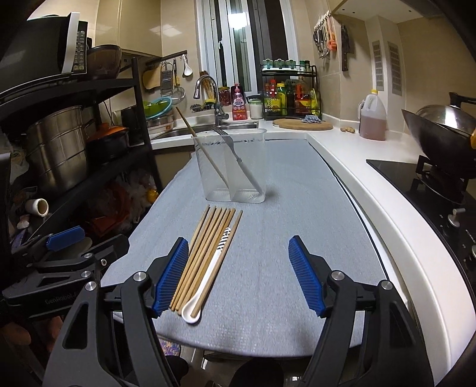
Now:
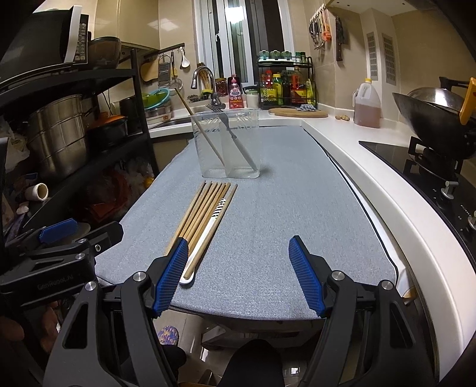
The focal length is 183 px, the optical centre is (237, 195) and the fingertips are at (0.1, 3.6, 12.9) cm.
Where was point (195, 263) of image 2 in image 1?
[201, 300]
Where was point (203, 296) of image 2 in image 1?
[210, 334]
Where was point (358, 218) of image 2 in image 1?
[364, 249]
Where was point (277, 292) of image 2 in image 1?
[282, 331]
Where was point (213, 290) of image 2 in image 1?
[220, 329]
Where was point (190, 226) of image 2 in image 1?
[195, 260]
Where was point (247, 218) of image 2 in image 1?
[253, 251]
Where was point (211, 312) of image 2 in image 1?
[217, 349]
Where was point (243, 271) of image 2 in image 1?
[249, 309]
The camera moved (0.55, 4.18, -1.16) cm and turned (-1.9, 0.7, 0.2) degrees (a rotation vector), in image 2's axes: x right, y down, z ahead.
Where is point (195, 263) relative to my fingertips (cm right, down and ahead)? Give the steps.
Same point in image 1: (201, 300)
Lens distortion: too large to triangulate
Depth by eye ≈ 21.2 cm
Right of the camera ≈ -5.3 cm
Down from the camera ≈ 8.5 cm
Offset = (right, down, depth) − fingertips = (-5.3, 8.5, 21.2) − (0.1, 3.6, 12.9) = (-5.4, 4.9, 8.3) cm
Between the fingers? no
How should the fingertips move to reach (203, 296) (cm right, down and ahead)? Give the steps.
Same point in image 1: (210, 334)
Lens distortion: too large to triangulate
Depth by eye ≈ 18.2 cm
Right of the camera ≈ -3.8 cm
Down from the camera ≈ 11.5 cm
Offset = (right, down, depth) − fingertips = (-3.8, 11.5, 18.2) − (0.1, 3.6, 12.9) = (-3.9, 7.9, 5.3) cm
Between the fingers? no
